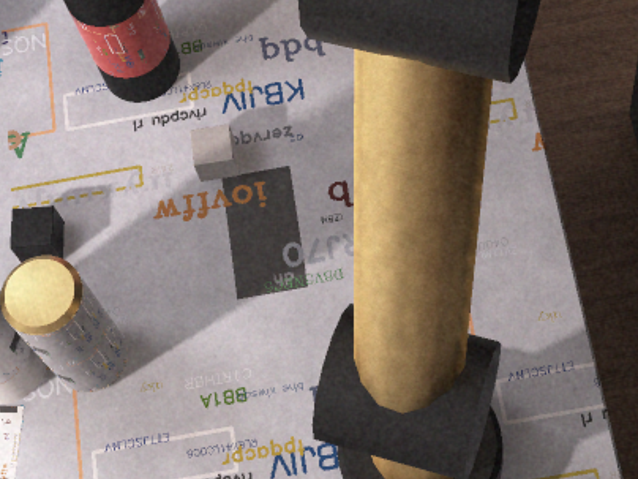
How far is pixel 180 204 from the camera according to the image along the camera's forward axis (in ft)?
3.676

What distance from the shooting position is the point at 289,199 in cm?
111.2

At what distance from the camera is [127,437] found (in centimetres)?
105.9

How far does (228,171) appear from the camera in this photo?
3.659ft

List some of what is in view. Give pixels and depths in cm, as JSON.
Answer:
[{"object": "cube", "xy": [213, 152], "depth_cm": 110.1}]

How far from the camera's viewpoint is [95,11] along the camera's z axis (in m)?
1.032

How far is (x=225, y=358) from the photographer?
1.072 meters
